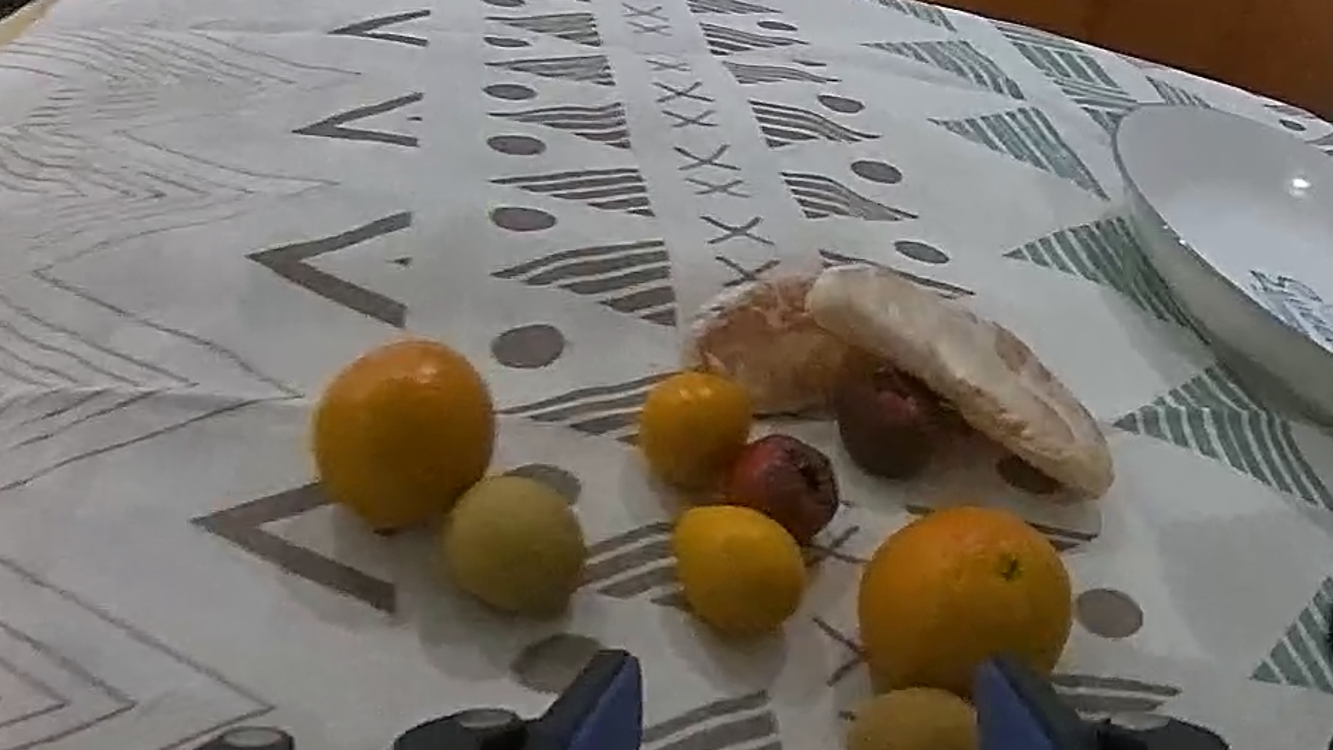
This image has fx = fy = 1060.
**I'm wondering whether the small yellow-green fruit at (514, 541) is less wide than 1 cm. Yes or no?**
No

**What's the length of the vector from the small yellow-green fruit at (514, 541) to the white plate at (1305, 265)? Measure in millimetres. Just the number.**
356

